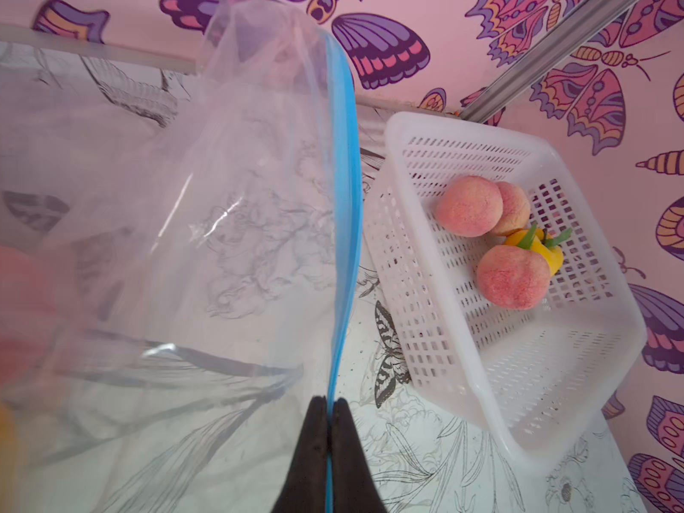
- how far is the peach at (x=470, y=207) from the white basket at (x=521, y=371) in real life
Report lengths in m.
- 0.174 m
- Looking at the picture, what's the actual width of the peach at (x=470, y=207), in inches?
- 2.7 in
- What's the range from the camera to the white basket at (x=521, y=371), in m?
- 0.304 m
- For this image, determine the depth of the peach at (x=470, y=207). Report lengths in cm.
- 33.3 cm
